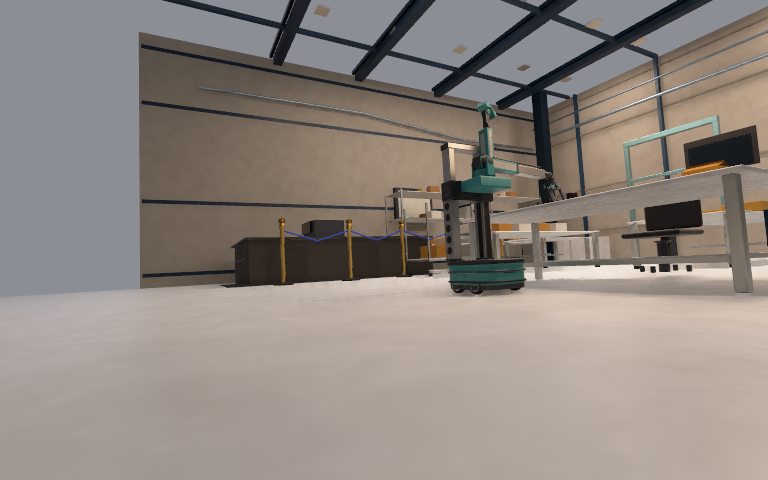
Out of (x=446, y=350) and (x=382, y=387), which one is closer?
(x=382, y=387)

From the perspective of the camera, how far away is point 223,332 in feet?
5.497

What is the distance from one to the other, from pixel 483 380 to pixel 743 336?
0.900 meters

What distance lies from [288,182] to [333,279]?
4023 millimetres

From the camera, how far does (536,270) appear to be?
185.79 inches

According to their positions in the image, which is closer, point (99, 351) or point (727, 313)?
point (99, 351)

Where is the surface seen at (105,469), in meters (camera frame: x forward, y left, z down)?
(0.521, 0.387, 0.319)

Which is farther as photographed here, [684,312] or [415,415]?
[684,312]

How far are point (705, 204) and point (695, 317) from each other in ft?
39.171

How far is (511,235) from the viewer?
776.8cm

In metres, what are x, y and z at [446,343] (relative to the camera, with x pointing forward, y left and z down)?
(1.222, -0.204, 0.337)

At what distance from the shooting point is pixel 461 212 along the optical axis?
37.998ft

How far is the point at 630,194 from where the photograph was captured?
2.829 metres

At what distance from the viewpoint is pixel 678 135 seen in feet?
36.146

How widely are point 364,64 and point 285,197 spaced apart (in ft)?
15.083

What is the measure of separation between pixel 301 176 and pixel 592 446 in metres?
10.692

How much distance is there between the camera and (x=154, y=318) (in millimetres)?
2372

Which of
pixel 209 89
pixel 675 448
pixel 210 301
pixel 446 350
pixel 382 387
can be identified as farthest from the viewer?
pixel 209 89

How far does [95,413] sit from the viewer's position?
74.1 cm

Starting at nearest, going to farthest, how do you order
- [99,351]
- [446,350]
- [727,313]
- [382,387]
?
[382,387], [446,350], [99,351], [727,313]

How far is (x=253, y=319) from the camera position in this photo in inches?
81.89

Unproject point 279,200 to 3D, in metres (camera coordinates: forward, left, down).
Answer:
(10.324, 2.876, -1.087)

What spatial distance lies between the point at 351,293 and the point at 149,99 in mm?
8523
